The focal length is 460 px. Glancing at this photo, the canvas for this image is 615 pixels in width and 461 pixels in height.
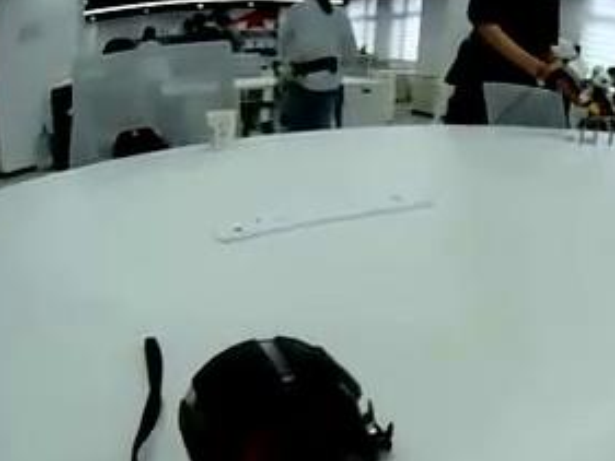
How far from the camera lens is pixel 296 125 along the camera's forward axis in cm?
306.8

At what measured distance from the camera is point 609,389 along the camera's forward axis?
0.878 ft

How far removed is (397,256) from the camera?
0.488 m

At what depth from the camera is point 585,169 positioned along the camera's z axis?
0.939m

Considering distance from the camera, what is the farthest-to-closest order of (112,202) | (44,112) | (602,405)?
(44,112)
(112,202)
(602,405)

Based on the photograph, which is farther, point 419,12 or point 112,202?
point 419,12

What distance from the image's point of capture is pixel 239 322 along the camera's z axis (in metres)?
0.381

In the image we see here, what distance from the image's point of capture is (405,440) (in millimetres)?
251

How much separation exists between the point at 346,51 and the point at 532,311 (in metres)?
2.884

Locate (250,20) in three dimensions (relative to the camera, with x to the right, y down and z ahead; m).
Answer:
(-0.914, -2.899, 5.949)

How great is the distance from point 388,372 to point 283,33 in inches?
115.97

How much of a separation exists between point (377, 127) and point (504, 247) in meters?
0.818

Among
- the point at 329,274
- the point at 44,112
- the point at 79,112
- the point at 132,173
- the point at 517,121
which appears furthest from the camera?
the point at 44,112

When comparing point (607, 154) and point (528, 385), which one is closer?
point (528, 385)

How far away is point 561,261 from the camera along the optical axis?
0.475 m

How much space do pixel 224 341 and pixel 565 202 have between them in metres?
0.616

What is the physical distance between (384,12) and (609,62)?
3.142m

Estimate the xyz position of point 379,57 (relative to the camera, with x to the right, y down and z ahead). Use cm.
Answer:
(89.4, -243.4, 611.8)

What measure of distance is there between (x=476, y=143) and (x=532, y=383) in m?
0.952

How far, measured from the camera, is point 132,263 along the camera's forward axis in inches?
19.77

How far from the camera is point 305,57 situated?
2.846 meters

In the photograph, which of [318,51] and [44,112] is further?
[44,112]

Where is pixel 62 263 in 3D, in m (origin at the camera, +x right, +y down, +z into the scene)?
(-0.307, 0.028, 0.516)
